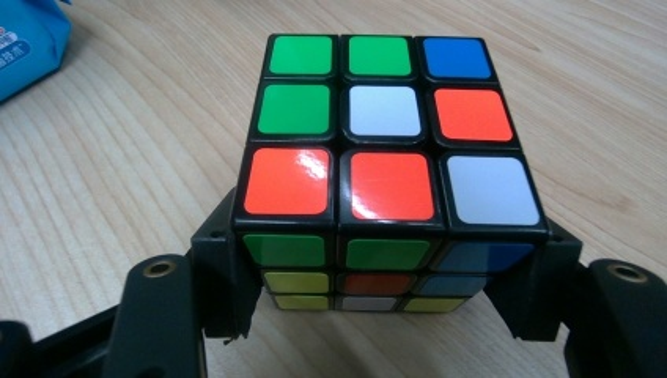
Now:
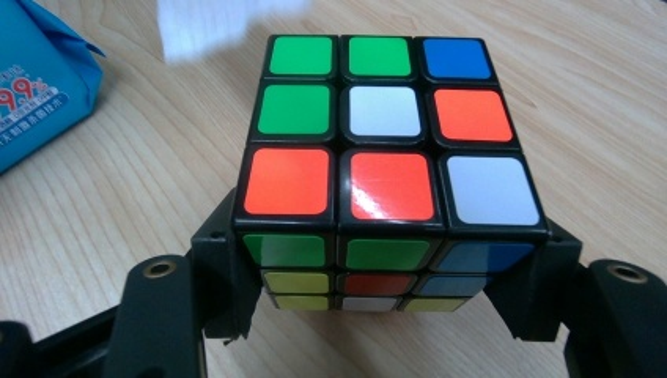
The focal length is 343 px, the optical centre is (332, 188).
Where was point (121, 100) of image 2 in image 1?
[93, 54]
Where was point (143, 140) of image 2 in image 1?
[116, 94]
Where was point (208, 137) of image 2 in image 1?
[185, 89]
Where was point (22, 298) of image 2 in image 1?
out of view
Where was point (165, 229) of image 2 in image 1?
[137, 179]
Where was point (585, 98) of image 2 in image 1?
[592, 40]
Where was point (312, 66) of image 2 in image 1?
moved
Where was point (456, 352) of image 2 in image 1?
hidden
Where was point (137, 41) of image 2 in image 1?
out of view
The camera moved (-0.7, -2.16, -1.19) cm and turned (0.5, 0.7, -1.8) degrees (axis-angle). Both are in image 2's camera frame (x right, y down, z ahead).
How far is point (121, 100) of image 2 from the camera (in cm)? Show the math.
In image 1: (93, 54)
Lens distortion: small
With the camera's turn undone = (93, 54) rotated by (-0.5, -0.7, 1.8) degrees = (92, 49)
Parallax in y = 49 − 100 = -51 px
Pixels from centre = 49 − 188 = -139 px
Depth = (focal length × move down − pixels from centre × move ahead) ÷ parallax = (343 × (-2.16) − (-139) × (-1.19)) ÷ (-51) = (-740.88 − 165.41) ÷ (-51) = -906.29 ÷ (-51) = 17.8 cm
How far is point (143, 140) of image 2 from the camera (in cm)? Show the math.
In image 1: (116, 94)
Lens distortion: small
With the camera's turn undone = (116, 94) rotated by (-0.5, -0.7, 1.8) degrees = (114, 90)
Parallax in y = 90 − 140 = -50 px
Pixels from centre = 90 − 188 = -98 px
Depth = (focal length × move down − pixels from centre × move ahead) ÷ parallax = (343 × (-2.16) − (-98) × (-1.19)) ÷ (-50) = (-740.88 − 116.62) ÷ (-50) = -857.5 ÷ (-50) = 17.1 cm
